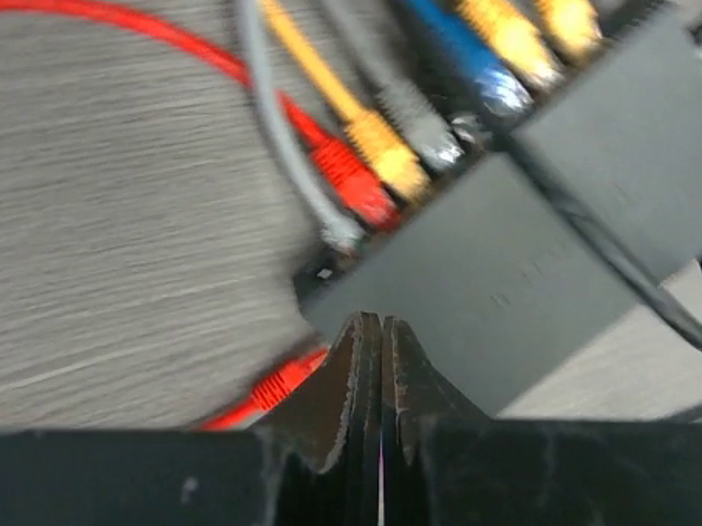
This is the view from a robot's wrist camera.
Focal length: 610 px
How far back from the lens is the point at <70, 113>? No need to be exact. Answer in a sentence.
The camera is separated from the point at <70, 113> by 18cm.
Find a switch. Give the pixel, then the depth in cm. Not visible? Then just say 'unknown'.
<636, 149>, 20cm
